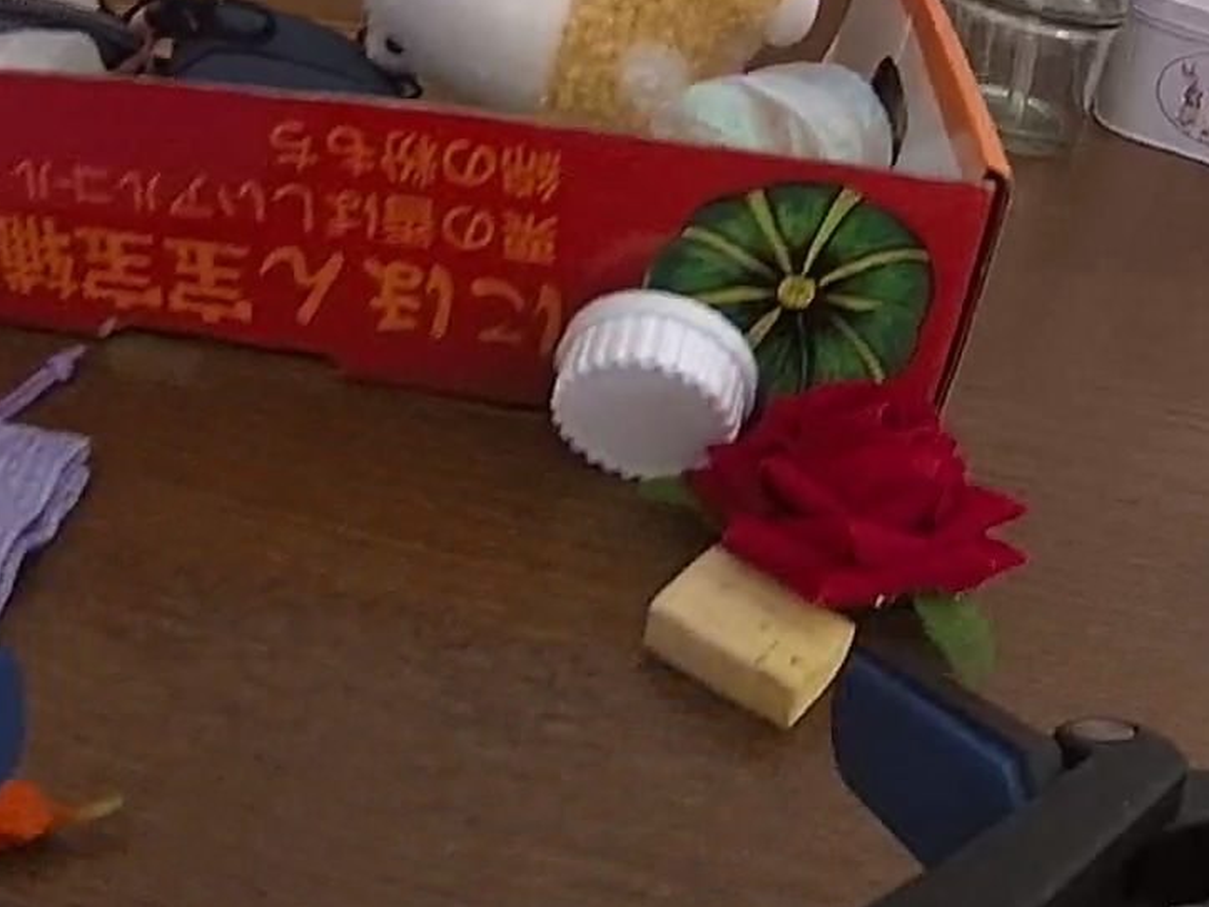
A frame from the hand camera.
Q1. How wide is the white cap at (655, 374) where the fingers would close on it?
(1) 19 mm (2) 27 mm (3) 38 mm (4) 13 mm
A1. 3

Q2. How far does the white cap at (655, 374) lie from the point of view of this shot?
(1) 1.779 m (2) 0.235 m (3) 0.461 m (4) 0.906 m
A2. 2

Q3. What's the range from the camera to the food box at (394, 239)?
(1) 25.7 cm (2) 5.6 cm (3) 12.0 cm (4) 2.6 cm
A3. 1

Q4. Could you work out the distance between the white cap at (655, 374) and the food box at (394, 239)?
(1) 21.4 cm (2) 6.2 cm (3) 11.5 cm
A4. 2

